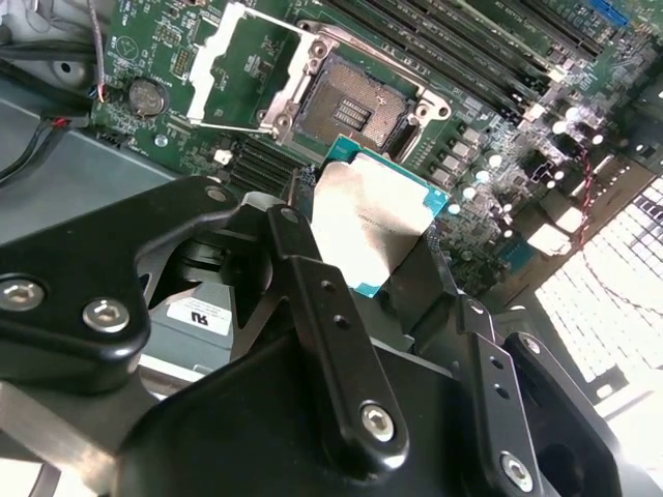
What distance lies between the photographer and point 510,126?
0.253 m

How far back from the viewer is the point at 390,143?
258 mm

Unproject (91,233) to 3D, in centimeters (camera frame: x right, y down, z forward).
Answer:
(-4.4, -0.2, 7.4)

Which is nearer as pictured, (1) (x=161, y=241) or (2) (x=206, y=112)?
(1) (x=161, y=241)

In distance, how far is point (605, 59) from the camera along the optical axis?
230 mm

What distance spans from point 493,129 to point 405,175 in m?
0.143

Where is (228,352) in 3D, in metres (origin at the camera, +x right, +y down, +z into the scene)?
(-0.048, 0.050, 0.193)

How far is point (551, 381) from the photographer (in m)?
0.102

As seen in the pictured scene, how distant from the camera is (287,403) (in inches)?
2.61

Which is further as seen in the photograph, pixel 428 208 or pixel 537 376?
pixel 428 208

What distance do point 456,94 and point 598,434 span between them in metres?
0.203

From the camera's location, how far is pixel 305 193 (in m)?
0.131

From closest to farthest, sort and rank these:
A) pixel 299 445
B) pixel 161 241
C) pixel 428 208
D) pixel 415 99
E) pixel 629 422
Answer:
pixel 299 445
pixel 161 241
pixel 428 208
pixel 629 422
pixel 415 99

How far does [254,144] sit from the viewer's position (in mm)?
261

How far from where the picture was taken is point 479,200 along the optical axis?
28.2 centimetres

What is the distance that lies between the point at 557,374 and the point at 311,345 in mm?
72

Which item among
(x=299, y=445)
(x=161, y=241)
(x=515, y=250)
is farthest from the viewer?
(x=515, y=250)

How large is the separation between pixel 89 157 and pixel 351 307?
231mm

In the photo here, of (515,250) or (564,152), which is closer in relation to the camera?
(564,152)

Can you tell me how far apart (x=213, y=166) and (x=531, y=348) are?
8.85 inches

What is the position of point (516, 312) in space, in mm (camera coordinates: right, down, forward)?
(126, 45, 277)

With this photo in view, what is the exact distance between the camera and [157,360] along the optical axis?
15.9 cm

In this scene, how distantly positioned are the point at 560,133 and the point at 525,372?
0.193 m
